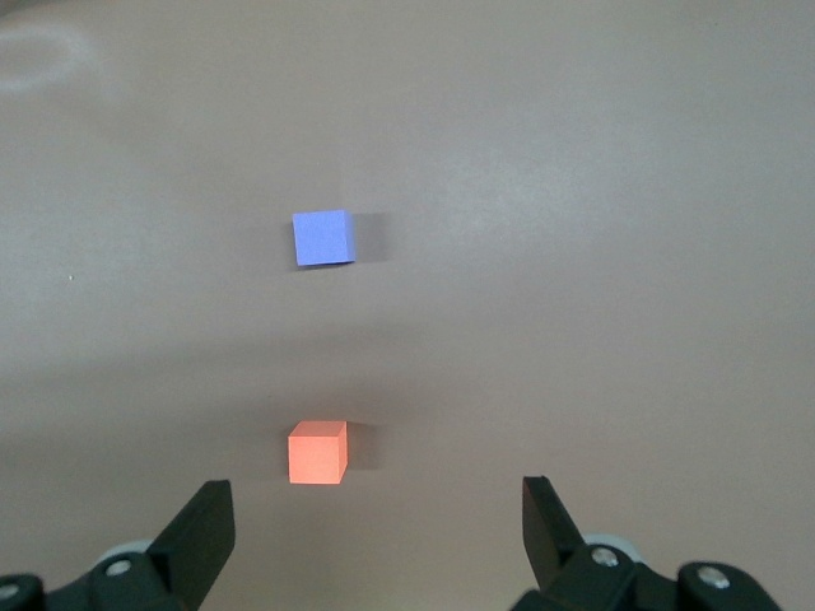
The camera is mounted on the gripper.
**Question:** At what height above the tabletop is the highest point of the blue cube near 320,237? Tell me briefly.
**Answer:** It reaches 2.4 in.

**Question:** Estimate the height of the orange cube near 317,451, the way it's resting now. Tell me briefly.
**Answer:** I'd say 2.4 in.

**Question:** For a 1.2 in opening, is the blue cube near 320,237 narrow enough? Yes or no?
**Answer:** no

